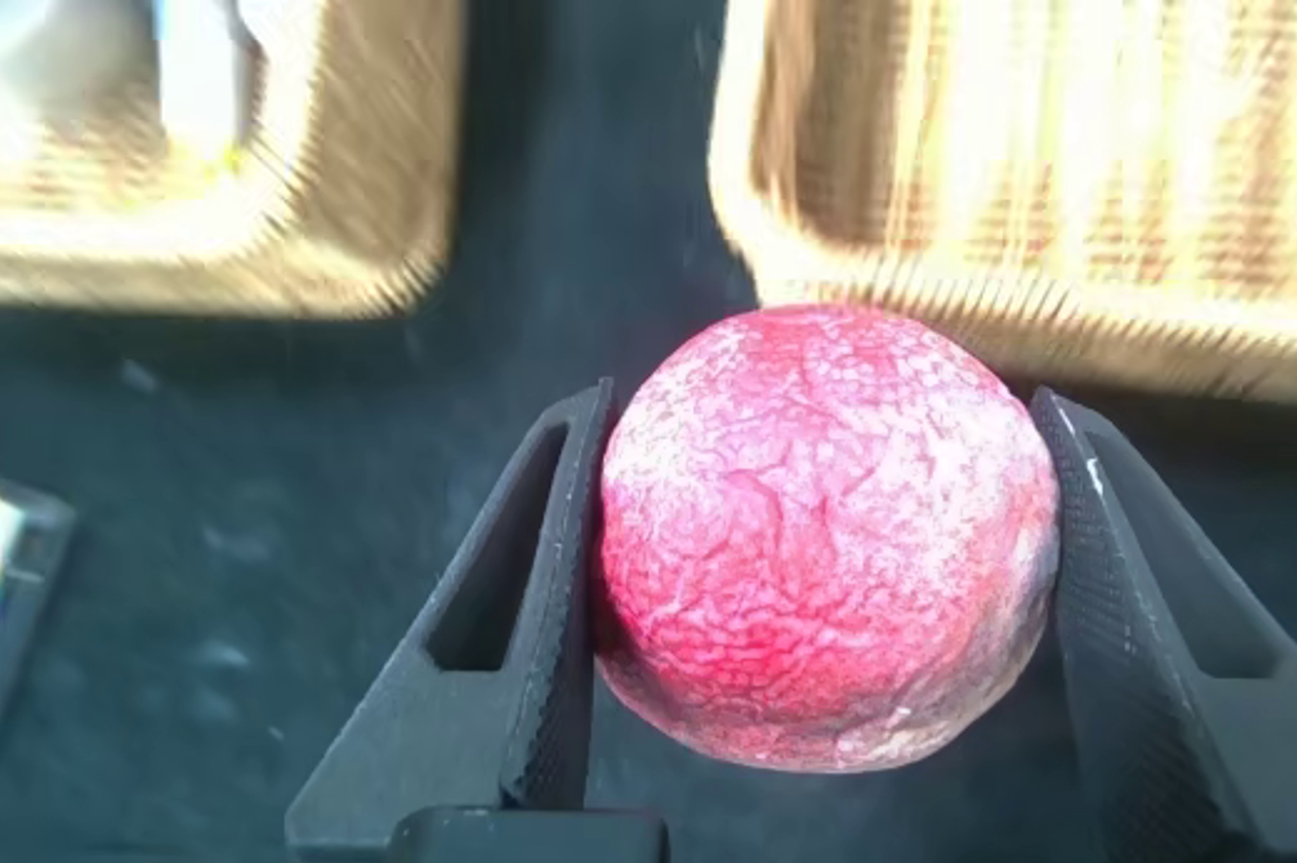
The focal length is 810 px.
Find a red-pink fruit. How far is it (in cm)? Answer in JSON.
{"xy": [826, 559], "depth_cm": 9.3}
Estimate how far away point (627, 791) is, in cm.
22.6
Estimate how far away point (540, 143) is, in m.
0.236
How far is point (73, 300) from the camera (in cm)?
25.0
